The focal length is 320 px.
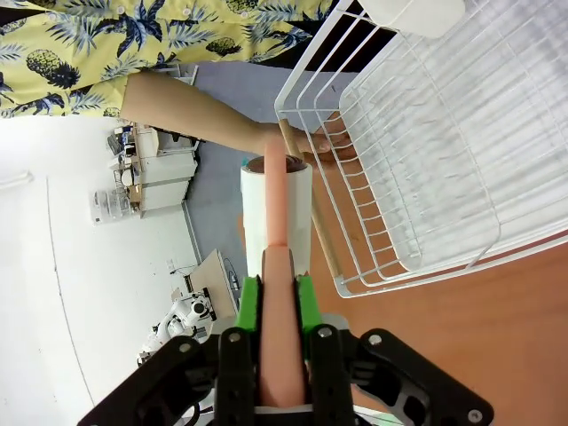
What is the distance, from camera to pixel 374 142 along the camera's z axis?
0.497m

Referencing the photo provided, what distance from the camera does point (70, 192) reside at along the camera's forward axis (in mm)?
4339

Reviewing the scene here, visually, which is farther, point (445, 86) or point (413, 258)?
point (413, 258)

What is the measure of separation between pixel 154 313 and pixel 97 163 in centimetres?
259.8

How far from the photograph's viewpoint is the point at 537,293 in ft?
0.959

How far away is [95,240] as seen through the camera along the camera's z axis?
14.206 ft

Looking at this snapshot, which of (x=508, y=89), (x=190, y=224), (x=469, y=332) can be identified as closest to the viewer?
(x=508, y=89)

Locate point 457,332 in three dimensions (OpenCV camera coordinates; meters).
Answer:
(0.255, 0.167, 0.406)

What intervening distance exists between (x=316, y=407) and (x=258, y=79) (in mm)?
2913

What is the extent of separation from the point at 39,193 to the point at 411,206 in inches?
216.77

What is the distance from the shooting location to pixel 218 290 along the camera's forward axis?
2060 mm

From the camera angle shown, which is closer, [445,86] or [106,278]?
[445,86]

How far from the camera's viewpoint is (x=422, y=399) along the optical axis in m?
0.087

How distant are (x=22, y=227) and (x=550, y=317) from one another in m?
5.633

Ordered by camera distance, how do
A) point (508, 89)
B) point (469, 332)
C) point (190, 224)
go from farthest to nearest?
1. point (190, 224)
2. point (469, 332)
3. point (508, 89)

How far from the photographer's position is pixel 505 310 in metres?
0.334

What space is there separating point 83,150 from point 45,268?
1.902 meters

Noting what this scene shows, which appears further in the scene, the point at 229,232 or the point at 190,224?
the point at 190,224

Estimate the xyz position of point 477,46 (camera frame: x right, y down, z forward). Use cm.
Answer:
(23.5, -21.1, 30.2)

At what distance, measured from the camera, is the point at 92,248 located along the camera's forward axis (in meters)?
4.279

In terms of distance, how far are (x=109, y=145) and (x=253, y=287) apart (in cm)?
489.7

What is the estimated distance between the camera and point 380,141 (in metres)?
0.485

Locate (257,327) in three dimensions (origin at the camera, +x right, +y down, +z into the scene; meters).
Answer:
(-0.011, 0.045, 0.129)
